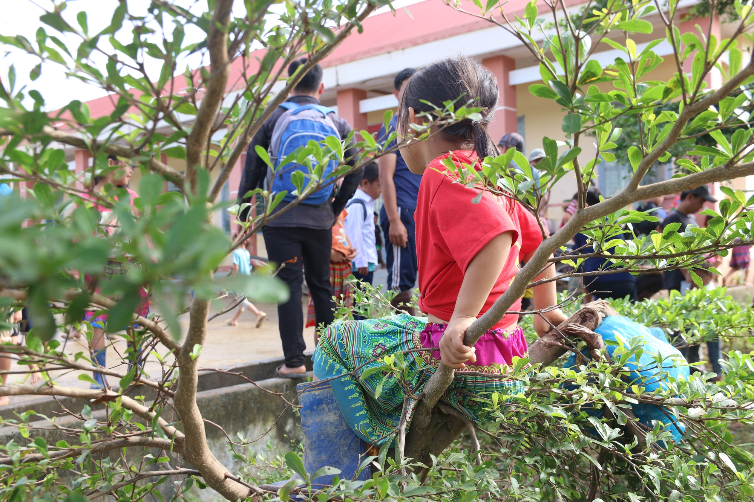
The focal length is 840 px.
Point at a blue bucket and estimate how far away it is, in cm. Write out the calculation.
Location: (328, 435)
Opposite edges: (306, 382), (347, 478)
Span in the image = sqrt((347 - 306)^2 + (478 - 382)^2) = 104 px
Real span: about 33.3 cm
Depth = focal length * real span / span in the image = 840 * 33.3 / 104 = 269.0 cm
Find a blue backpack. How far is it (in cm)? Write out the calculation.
Location: (295, 138)
Opposite edges: (291, 200), (306, 105)
Span in the image = sqrt((306 - 291)^2 + (200 - 105)^2) = 96 px
Real span: about 45.0 cm
Depth = focal length * real span / span in the image = 840 * 45.0 / 96 = 393.8 cm
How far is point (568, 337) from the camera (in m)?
2.762
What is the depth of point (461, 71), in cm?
270.5
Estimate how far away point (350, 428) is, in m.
2.686
